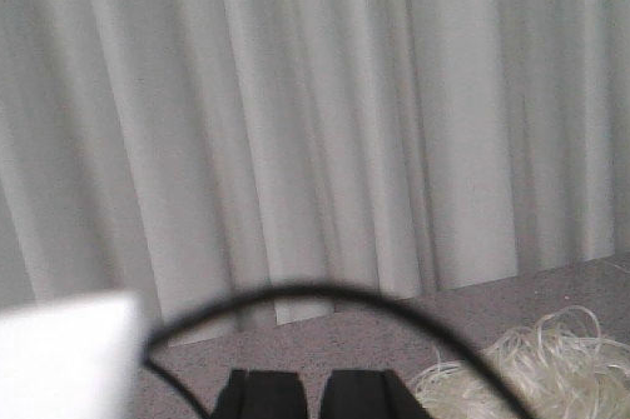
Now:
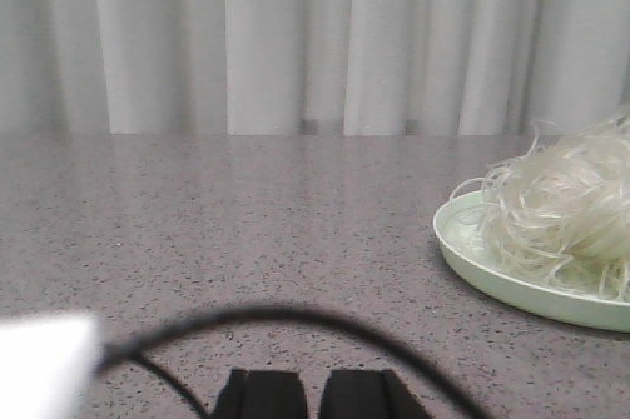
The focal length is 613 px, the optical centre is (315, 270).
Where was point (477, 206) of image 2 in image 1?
hidden
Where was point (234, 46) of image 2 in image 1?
[161, 268]
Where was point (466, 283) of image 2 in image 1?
out of view
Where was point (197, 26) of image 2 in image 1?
[123, 252]
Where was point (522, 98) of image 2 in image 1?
[431, 256]
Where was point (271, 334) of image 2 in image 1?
out of view
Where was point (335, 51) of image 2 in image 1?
[254, 250]
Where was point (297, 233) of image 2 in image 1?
out of view
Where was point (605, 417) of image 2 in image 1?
out of view
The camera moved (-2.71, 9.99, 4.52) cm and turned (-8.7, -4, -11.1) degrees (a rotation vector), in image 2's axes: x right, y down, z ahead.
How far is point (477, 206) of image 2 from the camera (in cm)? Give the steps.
Same point in image 1: hidden, so can't triangulate
Depth by eye: about 43.6 cm
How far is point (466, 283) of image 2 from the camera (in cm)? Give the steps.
Same point in image 1: out of view, so can't triangulate
Depth by eye: about 35.1 cm
